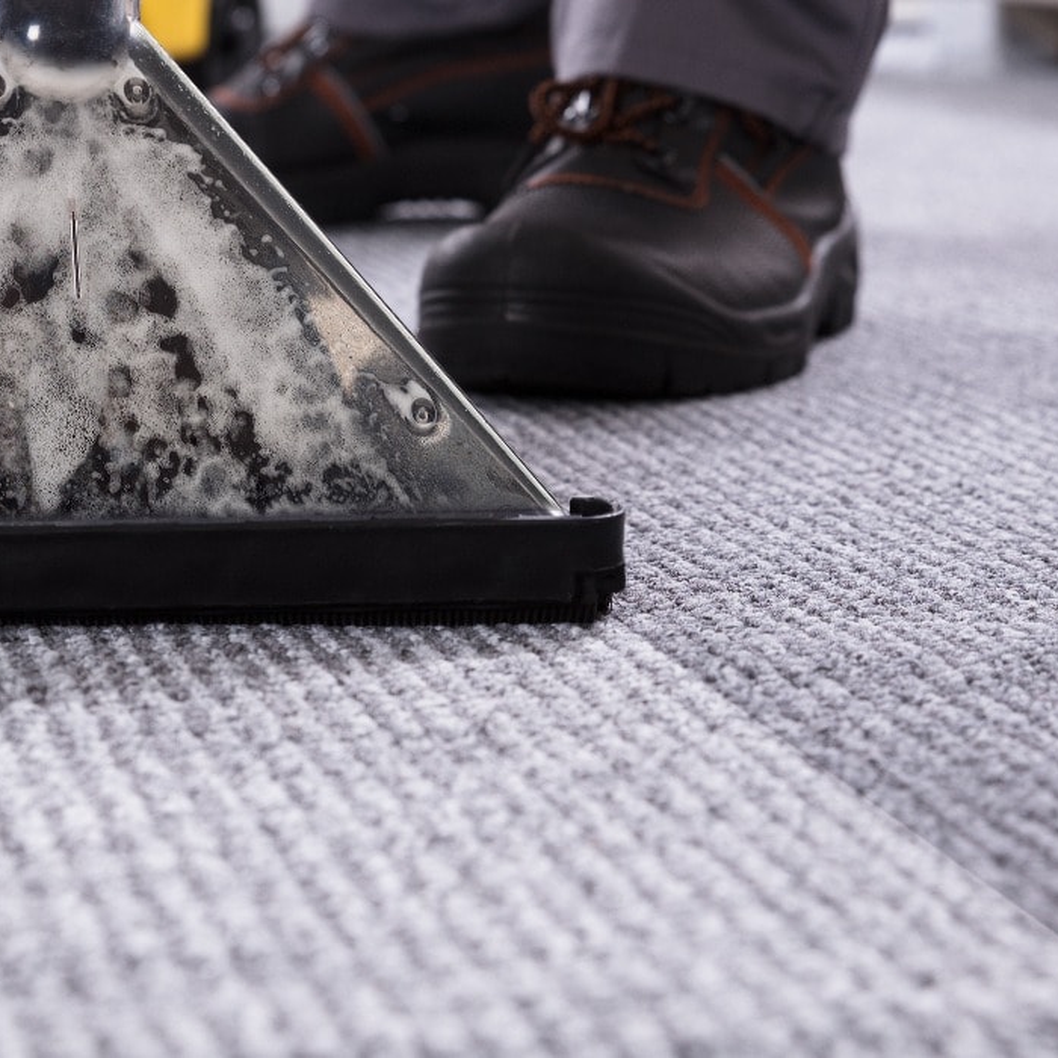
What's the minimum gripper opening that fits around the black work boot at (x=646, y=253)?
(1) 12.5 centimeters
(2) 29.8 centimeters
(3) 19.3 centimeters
1
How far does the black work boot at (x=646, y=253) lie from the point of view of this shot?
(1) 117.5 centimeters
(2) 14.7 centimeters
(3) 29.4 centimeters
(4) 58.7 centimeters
1
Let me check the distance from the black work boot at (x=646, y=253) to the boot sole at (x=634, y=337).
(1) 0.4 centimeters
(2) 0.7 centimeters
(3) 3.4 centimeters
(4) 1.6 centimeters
3
